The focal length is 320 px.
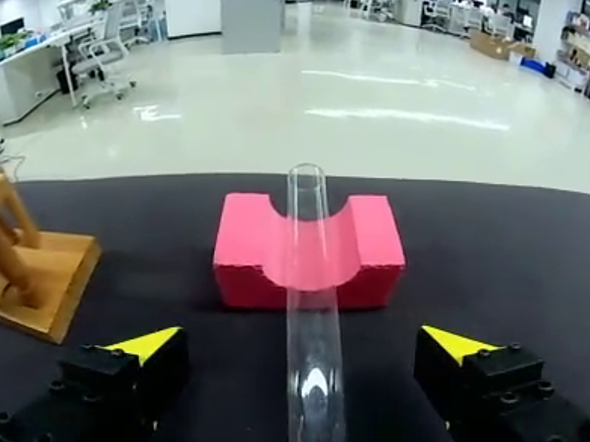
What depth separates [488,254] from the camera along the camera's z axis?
0.583 ft

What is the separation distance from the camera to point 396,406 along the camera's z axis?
11.4 cm

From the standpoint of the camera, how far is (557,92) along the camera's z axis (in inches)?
125.86

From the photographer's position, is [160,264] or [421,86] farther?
[421,86]

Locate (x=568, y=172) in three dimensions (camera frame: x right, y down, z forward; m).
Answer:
(2.101, -0.376, 1.773)

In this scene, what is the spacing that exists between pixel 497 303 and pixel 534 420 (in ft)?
0.41

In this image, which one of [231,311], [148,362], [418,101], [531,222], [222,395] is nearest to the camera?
[148,362]

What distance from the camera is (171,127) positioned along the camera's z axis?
199.6 centimetres

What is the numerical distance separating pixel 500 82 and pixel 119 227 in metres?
4.34

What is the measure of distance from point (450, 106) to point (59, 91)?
4.25m

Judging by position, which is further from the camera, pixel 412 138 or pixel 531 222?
pixel 412 138

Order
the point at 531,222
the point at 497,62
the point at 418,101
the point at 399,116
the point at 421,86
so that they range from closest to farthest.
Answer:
the point at 531,222
the point at 399,116
the point at 418,101
the point at 421,86
the point at 497,62

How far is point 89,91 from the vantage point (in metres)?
2.51

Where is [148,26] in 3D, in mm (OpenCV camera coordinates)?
(-2332, -3032, 3936)

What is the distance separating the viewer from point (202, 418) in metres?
0.11

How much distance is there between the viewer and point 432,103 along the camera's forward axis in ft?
7.92

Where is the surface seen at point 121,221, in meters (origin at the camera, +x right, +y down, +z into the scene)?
(-0.117, 0.000, 0.193)

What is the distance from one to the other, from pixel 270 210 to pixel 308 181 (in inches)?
1.00

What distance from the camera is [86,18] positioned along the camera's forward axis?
279.9 centimetres

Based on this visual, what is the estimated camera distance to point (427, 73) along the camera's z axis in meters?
2.98

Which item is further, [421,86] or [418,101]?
[421,86]

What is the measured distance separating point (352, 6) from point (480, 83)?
322.3 centimetres

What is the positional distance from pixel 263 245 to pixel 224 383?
6.3 centimetres
